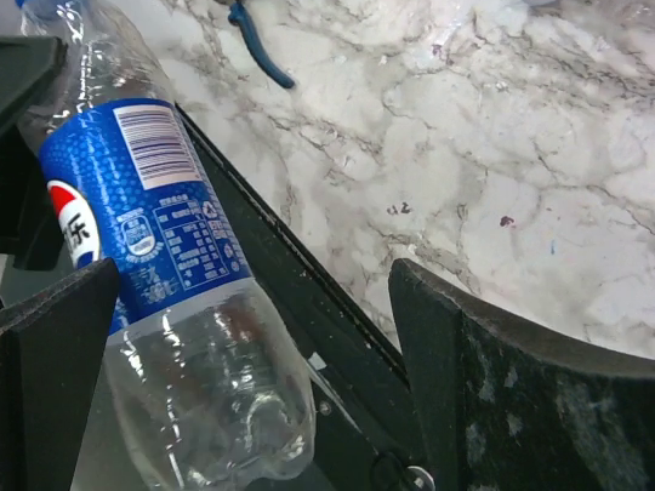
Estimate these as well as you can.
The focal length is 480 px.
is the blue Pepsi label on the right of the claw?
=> no
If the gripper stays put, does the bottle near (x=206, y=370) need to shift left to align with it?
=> no
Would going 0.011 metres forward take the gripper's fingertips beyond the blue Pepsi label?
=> no
